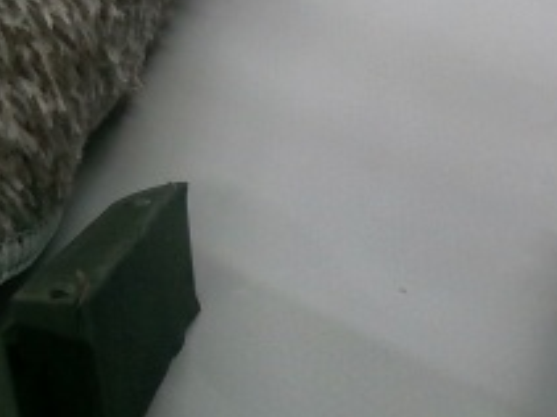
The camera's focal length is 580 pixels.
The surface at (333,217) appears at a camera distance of 11 centimetres.
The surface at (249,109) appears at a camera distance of 13 centimetres.
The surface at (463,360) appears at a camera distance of 10 centimetres.
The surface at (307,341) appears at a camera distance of 10 centimetres.
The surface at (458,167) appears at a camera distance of 11 centimetres.
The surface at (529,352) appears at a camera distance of 10 centimetres.
